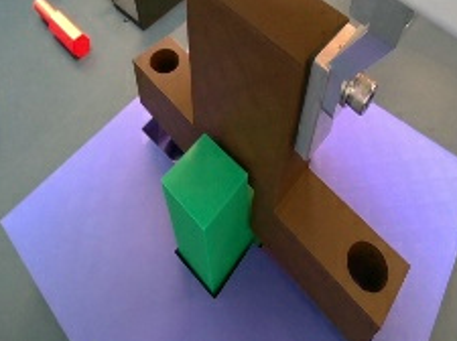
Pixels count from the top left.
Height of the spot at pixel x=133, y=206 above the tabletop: 2 in.
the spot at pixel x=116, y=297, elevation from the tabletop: 2 in.
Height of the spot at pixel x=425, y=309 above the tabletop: 2 in.
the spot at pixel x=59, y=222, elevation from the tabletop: 2 in.
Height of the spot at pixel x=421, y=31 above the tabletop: 0 in.
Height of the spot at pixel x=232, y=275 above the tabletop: 2 in.
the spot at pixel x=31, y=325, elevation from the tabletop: 0 in.
